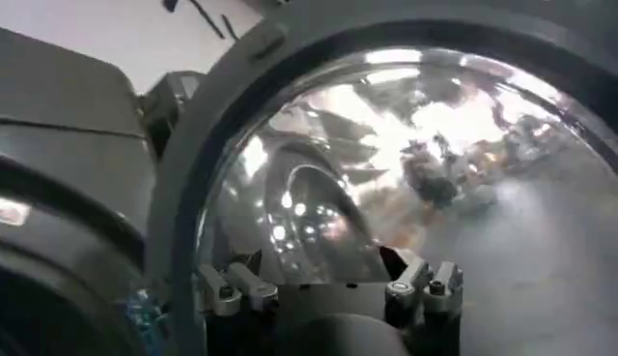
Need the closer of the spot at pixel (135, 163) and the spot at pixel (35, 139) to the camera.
The spot at pixel (35, 139)

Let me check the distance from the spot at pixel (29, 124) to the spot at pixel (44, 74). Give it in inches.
3.4 in

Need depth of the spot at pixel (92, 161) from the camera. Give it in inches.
14.9 in

